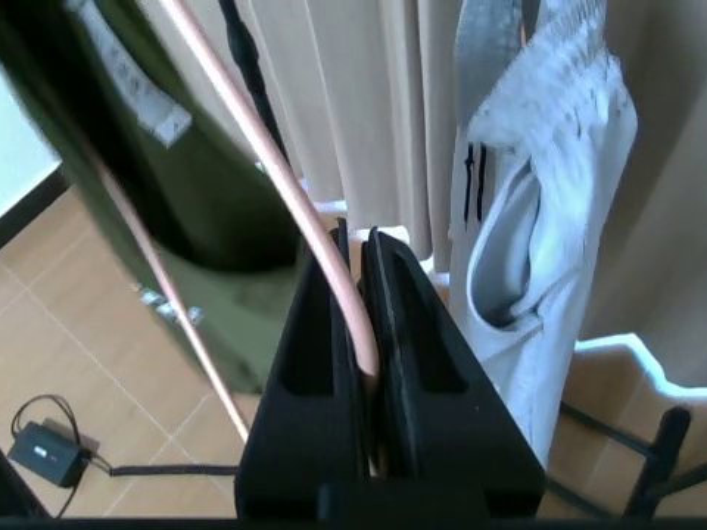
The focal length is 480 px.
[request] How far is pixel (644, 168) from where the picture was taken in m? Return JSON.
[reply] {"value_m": 0.731}
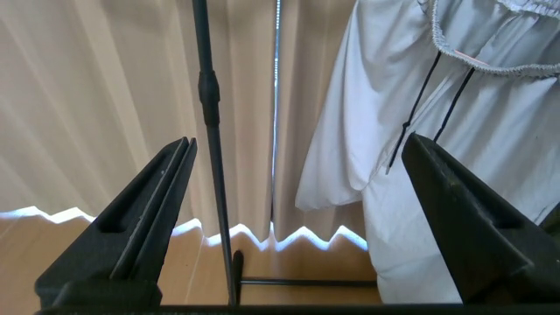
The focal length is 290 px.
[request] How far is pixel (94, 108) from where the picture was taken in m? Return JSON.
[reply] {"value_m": 0.845}
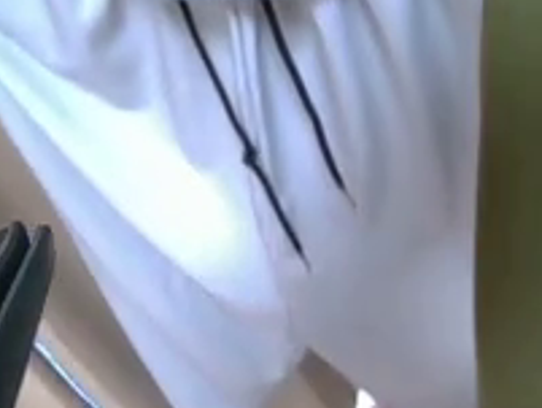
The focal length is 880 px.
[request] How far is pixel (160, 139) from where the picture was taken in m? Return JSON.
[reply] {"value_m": 0.646}
